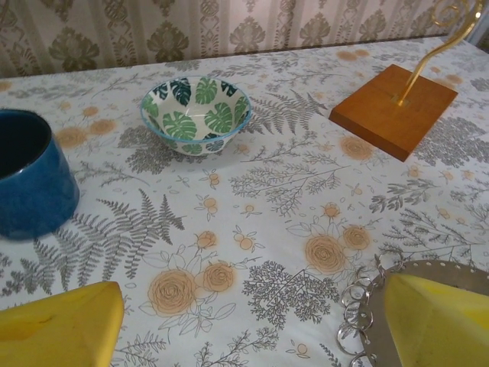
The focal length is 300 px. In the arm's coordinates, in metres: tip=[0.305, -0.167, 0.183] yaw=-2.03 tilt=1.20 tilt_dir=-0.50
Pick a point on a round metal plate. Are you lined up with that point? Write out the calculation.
Round metal plate: at (467, 278)
Where the gripper would land, going straight down: below the picture
Offset right in the picture ≈ 0.229 m
Offset up in the picture ≈ 0.090 m
Picture right, in the arm's axes = (cos(yaw), sin(yaw)) = (cos(-2.03), sin(-2.03)) = (-0.443, -0.896)
Picture up, in the arm's axes = (-sin(yaw), cos(yaw)) = (0.896, -0.443)
Move = offset right × picture right + offset up × picture up = 0.229 × (-0.443, -0.896) + 0.090 × (0.896, -0.443) = (-0.021, -0.245) m
Target = tip + move = (0.305, -0.167) + (-0.021, -0.245) = (0.284, -0.412) m
Length of the move = √((-0.021)² + (-0.245)²) = 0.246 m
Lined up (within 0.02 m)? 0.246 ≥ 0.02, so no
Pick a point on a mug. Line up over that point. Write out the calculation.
Mug: at (40, 193)
Where the gripper would land, going straight down: below the picture
Offset right in the picture ≈ -0.163 m
Offset up in the picture ≈ 0.120 m
Picture right, in the arm's axes = (cos(yaw), sin(yaw)) = (cos(-2.03), sin(-2.03)) = (-0.443, -0.896)
Picture up, in the arm's axes = (-sin(yaw), cos(yaw)) = (0.896, -0.443)
Move = offset right × picture right + offset up × picture up = -0.163 × (-0.443, -0.896) + 0.120 × (0.896, -0.443) = (0.180, 0.093) m
Target = tip + move = (0.305, -0.167) + (0.180, 0.093) = (0.485, -0.074) m
Length of the move = √(0.180² + 0.093²) = 0.203 m
Lined up before moving (within 0.02 m)? 0.203 ≥ 0.02, so no
